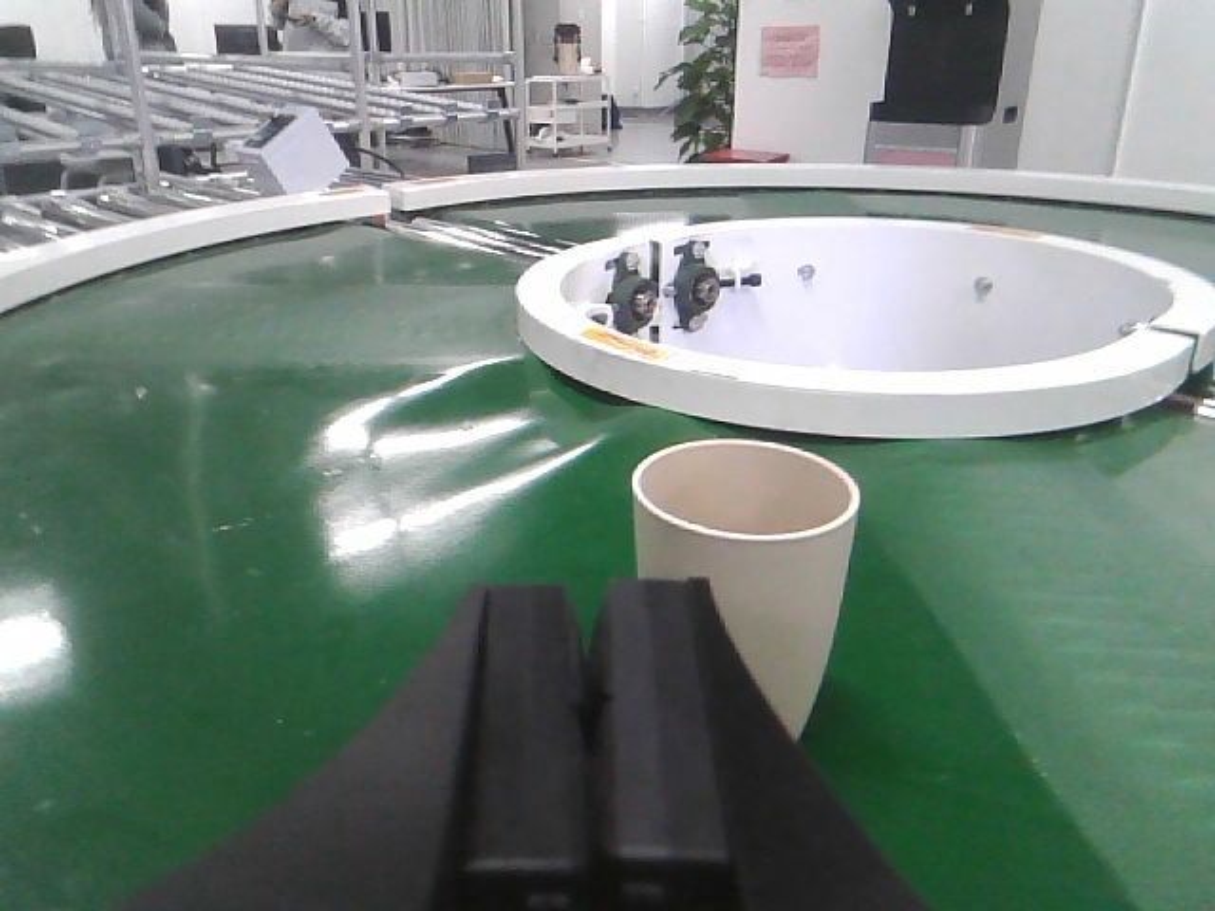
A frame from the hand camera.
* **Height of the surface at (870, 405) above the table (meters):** 0.03
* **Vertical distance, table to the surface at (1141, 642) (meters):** 0.00
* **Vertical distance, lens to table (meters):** 0.24
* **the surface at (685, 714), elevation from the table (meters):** 0.18
